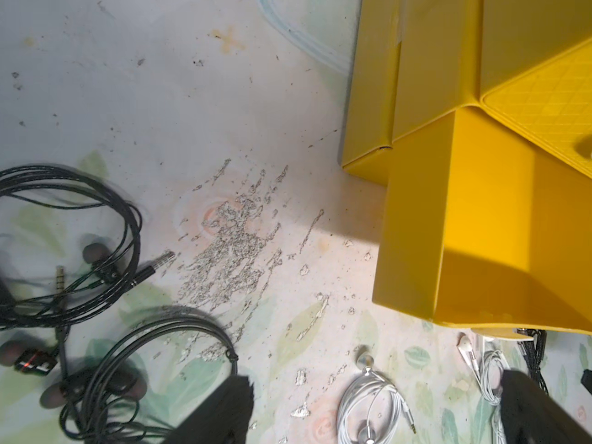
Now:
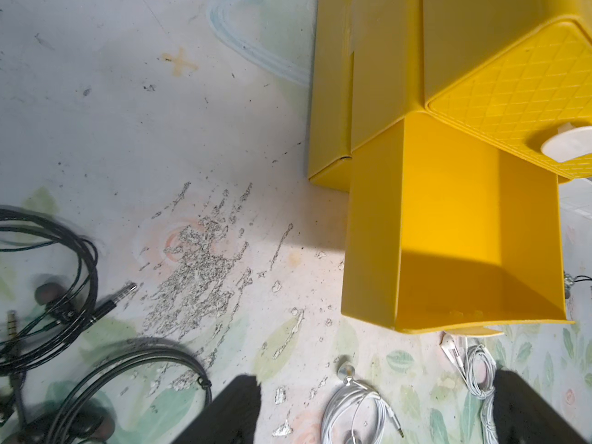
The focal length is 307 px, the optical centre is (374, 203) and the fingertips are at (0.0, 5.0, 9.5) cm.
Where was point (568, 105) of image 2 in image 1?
out of view
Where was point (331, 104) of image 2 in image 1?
[372, 93]
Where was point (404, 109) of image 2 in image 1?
[456, 102]
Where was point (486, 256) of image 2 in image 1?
[516, 261]
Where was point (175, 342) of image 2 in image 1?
[206, 314]
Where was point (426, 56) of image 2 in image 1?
[484, 48]
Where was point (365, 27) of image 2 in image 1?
[416, 17]
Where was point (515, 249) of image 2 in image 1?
[546, 257]
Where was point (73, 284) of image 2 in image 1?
[118, 247]
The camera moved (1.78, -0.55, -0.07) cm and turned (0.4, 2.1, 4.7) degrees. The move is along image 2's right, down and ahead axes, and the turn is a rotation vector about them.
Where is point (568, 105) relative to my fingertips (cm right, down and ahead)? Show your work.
Match in image 1: out of view, so can't triangulate
Depth ~ 16.2 cm
Right of the camera ~ 10.3 cm
Down from the camera ~ -4.8 cm
Offset = (right, down, depth) - fingertips = (10.3, -4.8, 16.2) - (0.0, 5.0, 9.5) = (10.3, -9.8, 6.7) cm
Is that point where the fingertips would close? no
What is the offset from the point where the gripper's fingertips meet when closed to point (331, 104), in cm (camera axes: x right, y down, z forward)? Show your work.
Match in image 1: (372, 93)
Lens distortion: small
Without the rotation = (372, 93) rotated by (-0.4, -2.1, -4.7) degrees = (352, 96)
Parallax in x = 352 - 331 = 21 px
Pixels from centre = 352 - 374 = -22 px
Depth = (focal length * move right - pixels from centre * move ahead) / parallax = (307 * 1.78 - (-22) * (-0.07)) / 21 = (546.46 - 1.54) / 21 = 544.92 / 21 = 25.9 cm
Right of the camera ~ -3.7 cm
Down from the camera ~ -7.8 cm
Offset = (right, down, depth) - fingertips = (-3.7, -7.8, 25.9) - (0.0, 5.0, 9.5) = (-3.7, -12.8, 16.4) cm
Is that point where the fingertips would close? no
